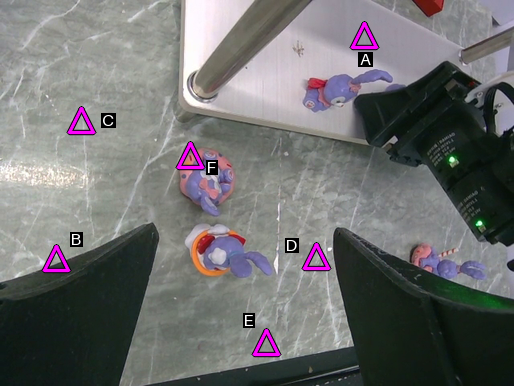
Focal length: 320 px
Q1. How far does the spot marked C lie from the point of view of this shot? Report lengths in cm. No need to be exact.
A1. 30

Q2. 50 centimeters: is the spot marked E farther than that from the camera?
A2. No.

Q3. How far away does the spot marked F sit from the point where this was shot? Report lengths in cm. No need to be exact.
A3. 33

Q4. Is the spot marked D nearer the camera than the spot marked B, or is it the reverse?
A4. spot marked B

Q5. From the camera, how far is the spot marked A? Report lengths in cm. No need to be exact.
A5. 41

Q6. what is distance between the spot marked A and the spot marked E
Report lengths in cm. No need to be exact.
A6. 41

